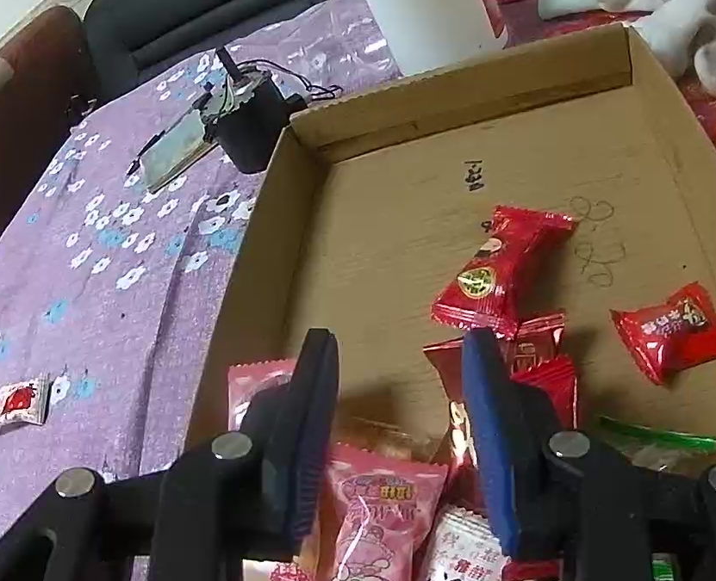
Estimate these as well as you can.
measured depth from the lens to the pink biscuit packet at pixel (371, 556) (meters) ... 0.146
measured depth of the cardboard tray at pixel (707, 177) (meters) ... 0.167
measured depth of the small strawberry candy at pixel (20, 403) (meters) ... 0.319
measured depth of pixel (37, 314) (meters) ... 0.398
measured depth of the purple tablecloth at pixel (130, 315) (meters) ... 0.331
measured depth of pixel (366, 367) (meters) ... 0.224
